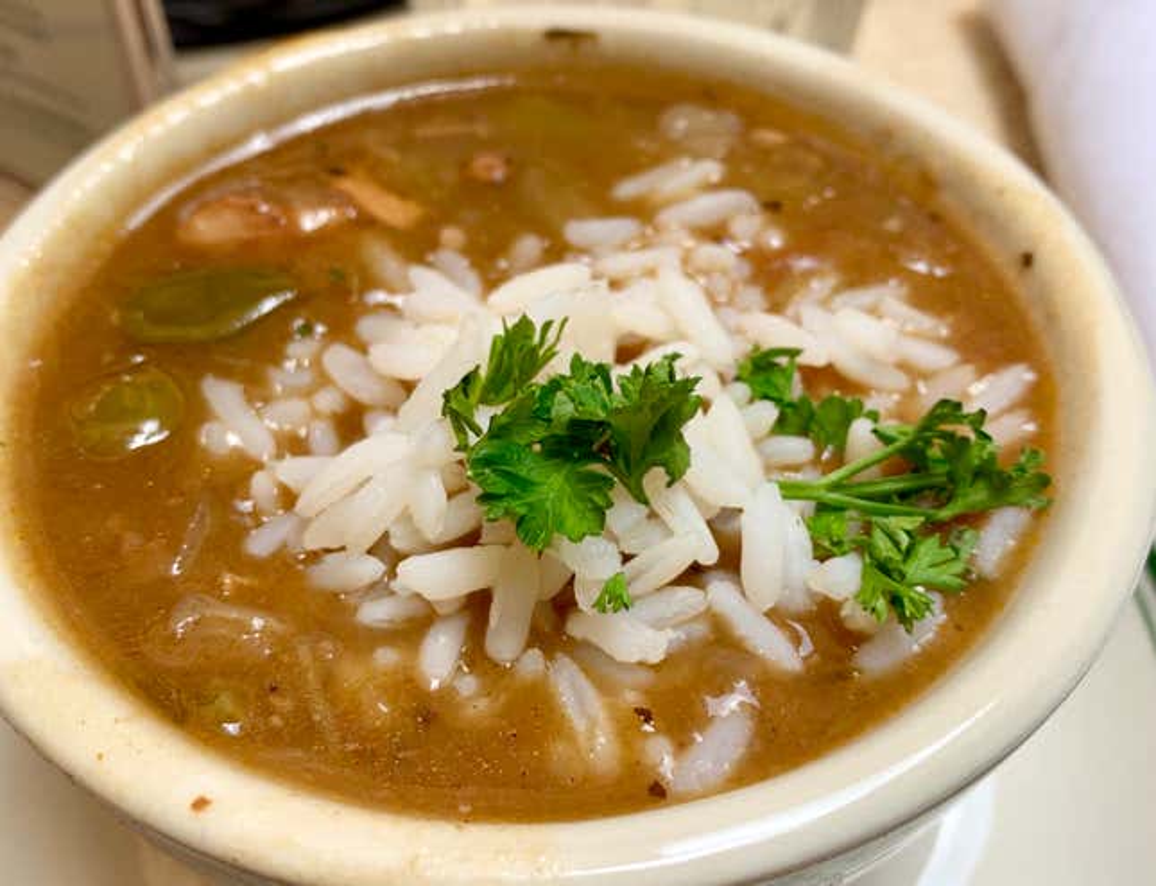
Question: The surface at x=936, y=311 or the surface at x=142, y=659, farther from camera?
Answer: surface at x=936, y=311

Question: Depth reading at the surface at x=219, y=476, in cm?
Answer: 18.9

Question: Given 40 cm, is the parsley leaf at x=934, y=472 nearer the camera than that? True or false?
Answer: true

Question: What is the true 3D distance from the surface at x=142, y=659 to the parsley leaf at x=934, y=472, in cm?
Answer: 7.0

